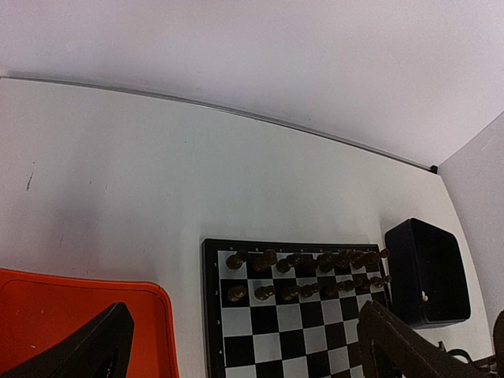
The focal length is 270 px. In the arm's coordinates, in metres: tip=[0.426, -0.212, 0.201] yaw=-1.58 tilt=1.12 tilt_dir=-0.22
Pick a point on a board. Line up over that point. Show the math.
Board: pixel (303, 338)
Spot straight below the gripper: (177, 337)
Offset right in the picture ≈ 0.148 m
Offset up in the picture ≈ 0.004 m
Picture right, in the arm's axes = (cos(yaw), sin(yaw)) = (cos(-1.58), sin(-1.58)) = (-0.009, -1.000)
Picture up, in the arm's axes = (-sin(yaw), cos(yaw)) = (1.000, -0.009)
Move = offset right · picture right + offset up · picture up = 0.148 · (-0.009, -1.000) + 0.004 · (1.000, -0.009) = (0.003, -0.148) m
New position = tip + move = (0.426, -0.212) + (0.003, -0.148) = (0.429, -0.360) m
Distance to move = √(0.003² + (-0.148)²) = 0.148 m
Lined up to begin with (within 0.02 m)? 0.148 ≥ 0.02, so no
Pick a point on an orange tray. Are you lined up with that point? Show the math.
Orange tray: pixel (44, 309)
Spot straight below the gripper: (177, 337)
Offset right in the picture ≈ -0.133 m
Offset up in the picture ≈ 0.003 m
Picture right, in the arm's axes = (cos(yaw), sin(yaw)) = (cos(-1.58), sin(-1.58)) = (-0.009, -1.000)
Picture up, in the arm's axes = (-sin(yaw), cos(yaw)) = (1.000, -0.009)
Move = offset right · picture right + offset up · picture up = -0.133 · (-0.009, -1.000) + 0.003 · (1.000, -0.009) = (0.004, 0.133) m
New position = tip + move = (0.426, -0.212) + (0.004, 0.133) = (0.430, -0.079) m
Distance to move = √(0.004² + 0.133²) = 0.133 m
Lined up (within 0.02 m)? 0.133 ≥ 0.02, so no
